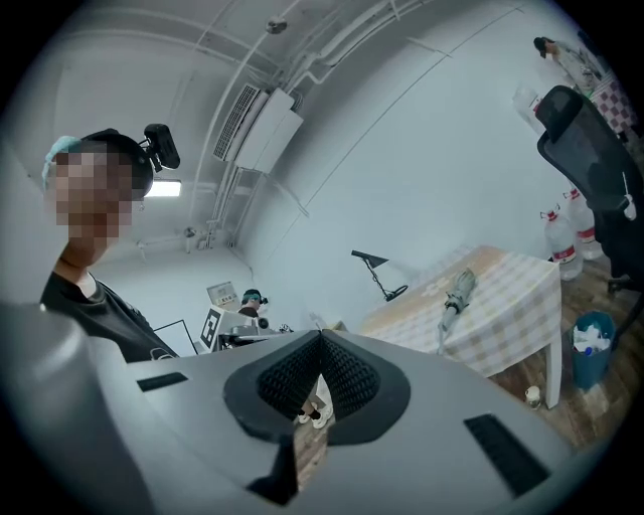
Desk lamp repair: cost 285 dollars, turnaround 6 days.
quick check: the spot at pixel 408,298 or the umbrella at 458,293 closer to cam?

The umbrella at 458,293.

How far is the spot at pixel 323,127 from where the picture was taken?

Around 1433 mm.

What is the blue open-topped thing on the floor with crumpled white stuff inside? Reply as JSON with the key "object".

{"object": "trash bin"}

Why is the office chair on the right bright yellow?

It isn't yellow; it's black.

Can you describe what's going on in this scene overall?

This is a wide fisheye view of a white-walled room with exposed pipes and a wood-look floor, seen from above a grey gripper with dark textured jaws. A person wearing a head-mounted device, their face blurred out, stands on the left, and other people are in the background. On the right are a table with a checked cloth, a dark chair, large water bottles and a bin.

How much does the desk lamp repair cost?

285 dollars

